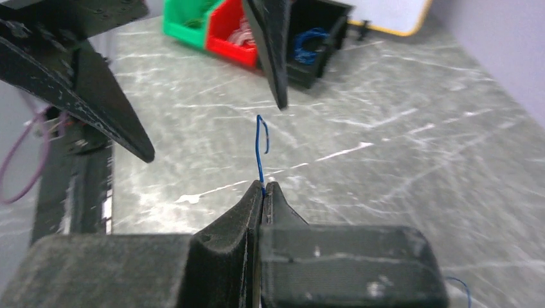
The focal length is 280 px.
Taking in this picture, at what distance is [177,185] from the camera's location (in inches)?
17.72

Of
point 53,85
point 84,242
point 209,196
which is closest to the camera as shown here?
point 84,242

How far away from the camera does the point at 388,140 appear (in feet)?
1.522

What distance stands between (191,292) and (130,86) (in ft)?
2.063

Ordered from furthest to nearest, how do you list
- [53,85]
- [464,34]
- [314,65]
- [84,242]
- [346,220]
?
1. [464,34]
2. [314,65]
3. [346,220]
4. [53,85]
5. [84,242]

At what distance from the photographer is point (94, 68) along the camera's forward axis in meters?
0.144

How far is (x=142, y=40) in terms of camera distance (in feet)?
2.114

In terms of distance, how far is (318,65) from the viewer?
1.573 ft

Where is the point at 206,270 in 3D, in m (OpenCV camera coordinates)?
(-0.011, 0.017, 0.041)

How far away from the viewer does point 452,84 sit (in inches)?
20.24

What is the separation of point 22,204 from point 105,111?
0.467 meters

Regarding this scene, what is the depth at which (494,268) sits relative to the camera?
357 millimetres

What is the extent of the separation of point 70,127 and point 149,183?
0.207 metres

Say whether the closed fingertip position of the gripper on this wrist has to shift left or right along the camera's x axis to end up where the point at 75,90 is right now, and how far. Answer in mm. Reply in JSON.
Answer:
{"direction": "left", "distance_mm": 84}

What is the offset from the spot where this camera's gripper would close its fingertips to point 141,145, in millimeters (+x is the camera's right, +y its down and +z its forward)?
(-71, -23, 8)

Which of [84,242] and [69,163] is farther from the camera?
[69,163]

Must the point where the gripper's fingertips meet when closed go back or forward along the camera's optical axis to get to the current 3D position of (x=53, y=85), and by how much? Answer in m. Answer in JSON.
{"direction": "back", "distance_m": 0.033}

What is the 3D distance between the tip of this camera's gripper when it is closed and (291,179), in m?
0.294

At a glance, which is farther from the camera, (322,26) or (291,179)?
(322,26)

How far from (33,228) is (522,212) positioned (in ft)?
2.380

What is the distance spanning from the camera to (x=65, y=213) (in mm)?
434

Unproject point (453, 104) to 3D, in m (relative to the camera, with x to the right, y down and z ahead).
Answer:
(0.312, -0.086, 0.491)

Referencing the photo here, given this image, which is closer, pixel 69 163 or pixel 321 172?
pixel 321 172

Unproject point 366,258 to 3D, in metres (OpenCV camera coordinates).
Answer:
(0.010, 0.012, 0.031)

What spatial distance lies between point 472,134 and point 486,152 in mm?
37

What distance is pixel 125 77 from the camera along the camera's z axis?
58.7cm

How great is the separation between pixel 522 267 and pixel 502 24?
398mm
